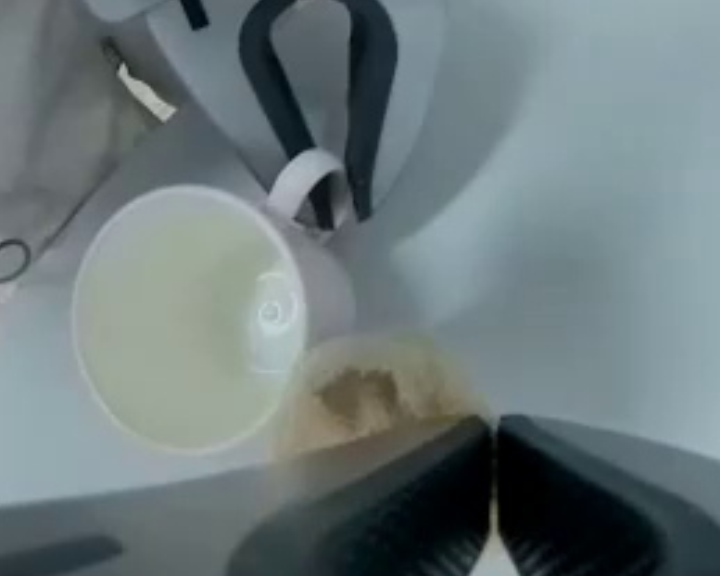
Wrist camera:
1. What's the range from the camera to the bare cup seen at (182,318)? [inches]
6.8 inches
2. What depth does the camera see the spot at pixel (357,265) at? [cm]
21.8 centimeters
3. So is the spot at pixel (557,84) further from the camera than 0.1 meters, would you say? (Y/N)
Y
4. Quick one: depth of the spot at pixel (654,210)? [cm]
19.5 centimeters
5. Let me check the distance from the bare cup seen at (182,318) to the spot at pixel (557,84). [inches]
8.9 inches
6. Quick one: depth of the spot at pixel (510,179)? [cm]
20.8 centimeters
